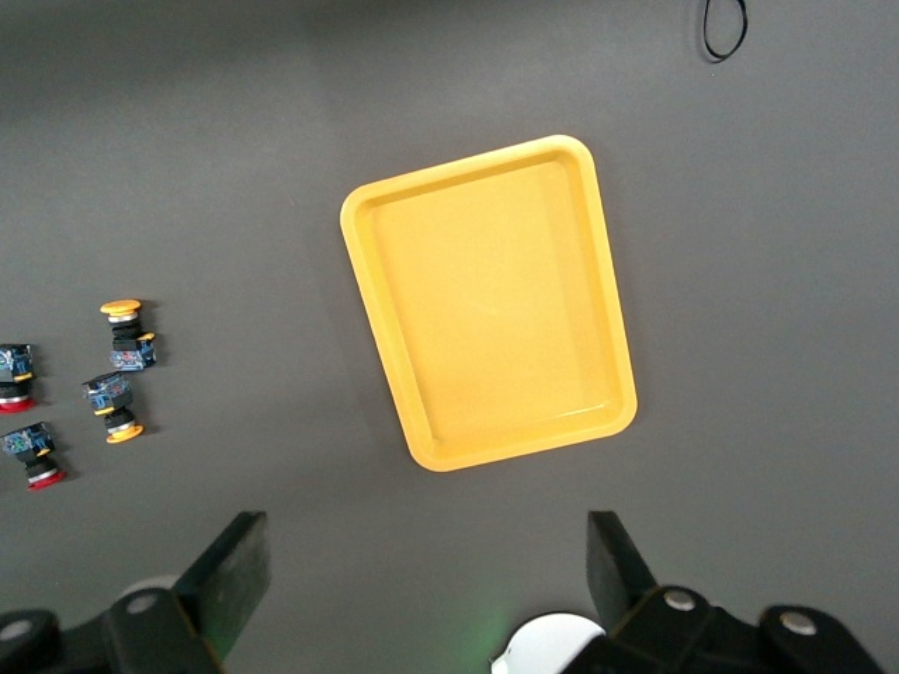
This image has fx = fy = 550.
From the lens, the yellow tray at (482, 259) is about 60.1 centimeters away.
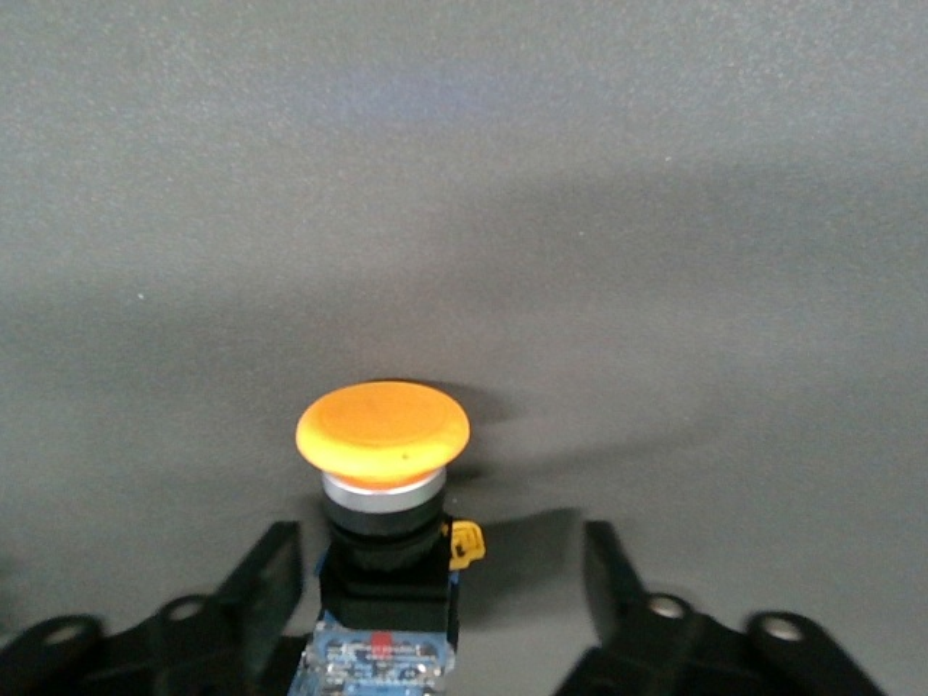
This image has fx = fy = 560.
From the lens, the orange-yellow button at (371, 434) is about 12.9 centimeters away.
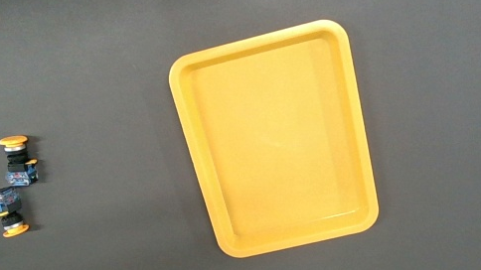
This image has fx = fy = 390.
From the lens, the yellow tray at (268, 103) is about 59.9 centimeters away.
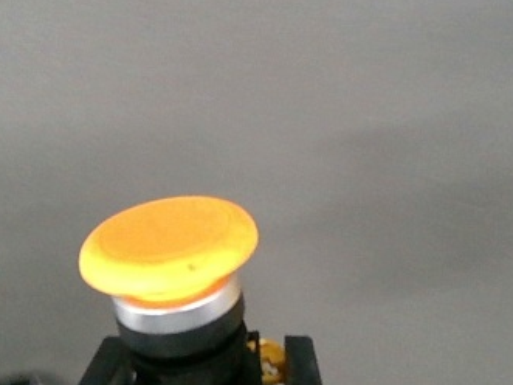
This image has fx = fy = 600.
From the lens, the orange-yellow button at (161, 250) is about 13.0 centimeters away.
